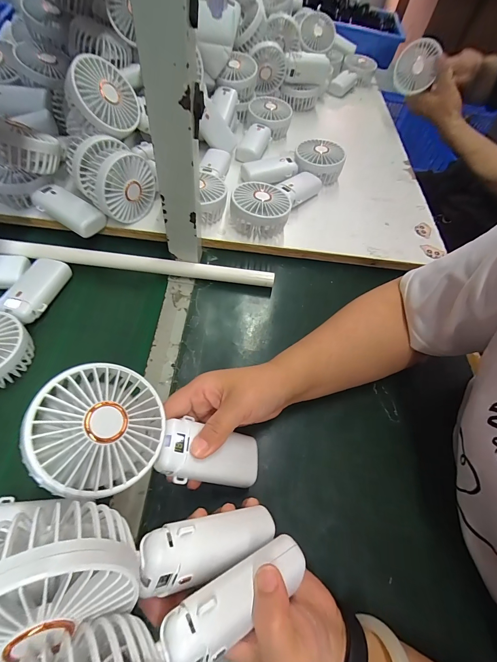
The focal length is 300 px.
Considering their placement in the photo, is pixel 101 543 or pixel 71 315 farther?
pixel 71 315

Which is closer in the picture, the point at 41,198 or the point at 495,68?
the point at 41,198

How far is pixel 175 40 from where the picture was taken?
21.4 centimetres

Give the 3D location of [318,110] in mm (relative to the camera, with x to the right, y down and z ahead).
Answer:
(165, -523, 704)

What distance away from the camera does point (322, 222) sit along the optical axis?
48.8 centimetres

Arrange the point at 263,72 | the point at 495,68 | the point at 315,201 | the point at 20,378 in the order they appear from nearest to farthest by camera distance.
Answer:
the point at 20,378, the point at 315,201, the point at 263,72, the point at 495,68

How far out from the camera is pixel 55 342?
0.361 metres

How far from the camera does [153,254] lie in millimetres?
404

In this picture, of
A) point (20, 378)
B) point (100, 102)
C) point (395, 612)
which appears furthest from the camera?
point (100, 102)

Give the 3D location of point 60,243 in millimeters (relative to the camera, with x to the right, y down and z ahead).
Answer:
(-249, -116, 394)

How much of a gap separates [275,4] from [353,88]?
265mm

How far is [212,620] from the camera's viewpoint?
16.3cm

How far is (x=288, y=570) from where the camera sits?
7.58 inches

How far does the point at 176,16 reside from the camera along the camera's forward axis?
20.3 cm

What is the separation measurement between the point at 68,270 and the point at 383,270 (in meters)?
0.456

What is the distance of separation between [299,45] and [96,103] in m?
0.518

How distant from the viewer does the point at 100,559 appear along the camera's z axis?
0.141 m

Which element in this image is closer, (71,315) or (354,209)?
(71,315)

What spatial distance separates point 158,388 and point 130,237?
0.236 metres

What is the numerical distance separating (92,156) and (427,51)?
0.712 meters

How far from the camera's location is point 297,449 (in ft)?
1.047

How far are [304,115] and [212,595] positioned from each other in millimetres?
851

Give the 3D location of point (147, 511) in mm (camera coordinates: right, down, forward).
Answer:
(-92, 165, 271)
